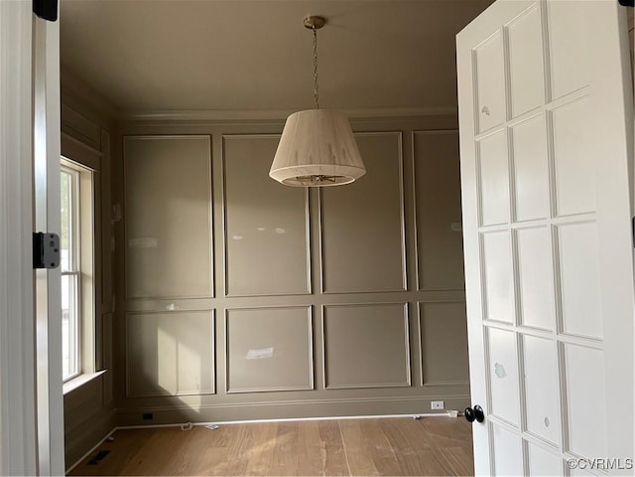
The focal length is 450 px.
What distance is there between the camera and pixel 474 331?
1.58 metres

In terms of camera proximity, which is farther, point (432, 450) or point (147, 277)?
point (147, 277)

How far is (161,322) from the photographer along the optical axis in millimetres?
4047

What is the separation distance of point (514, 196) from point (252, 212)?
3.01 metres

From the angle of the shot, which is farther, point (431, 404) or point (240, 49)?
point (431, 404)

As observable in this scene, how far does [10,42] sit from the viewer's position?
97cm

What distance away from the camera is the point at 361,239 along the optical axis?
4156 mm

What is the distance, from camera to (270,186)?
13.5 feet

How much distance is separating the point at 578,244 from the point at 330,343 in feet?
10.5

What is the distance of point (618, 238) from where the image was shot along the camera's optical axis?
96 cm

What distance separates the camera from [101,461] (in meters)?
3.26

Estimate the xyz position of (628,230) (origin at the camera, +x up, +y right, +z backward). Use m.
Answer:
(0.02, 0.65, -0.94)

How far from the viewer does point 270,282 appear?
4.11 meters

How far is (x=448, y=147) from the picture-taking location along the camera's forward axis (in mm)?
4227

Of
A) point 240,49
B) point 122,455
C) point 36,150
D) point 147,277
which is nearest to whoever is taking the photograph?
point 36,150

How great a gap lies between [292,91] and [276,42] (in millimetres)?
873

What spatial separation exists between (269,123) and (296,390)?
2.43m

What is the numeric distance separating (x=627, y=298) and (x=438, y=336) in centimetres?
334

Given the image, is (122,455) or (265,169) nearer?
(122,455)

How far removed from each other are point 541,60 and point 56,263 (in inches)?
52.7

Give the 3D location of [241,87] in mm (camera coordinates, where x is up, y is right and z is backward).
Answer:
(1172, -592, -3520)

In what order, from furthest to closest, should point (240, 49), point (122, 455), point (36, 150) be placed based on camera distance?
point (122, 455), point (240, 49), point (36, 150)

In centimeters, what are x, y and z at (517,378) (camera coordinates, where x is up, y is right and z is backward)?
(-41, 59, -134)
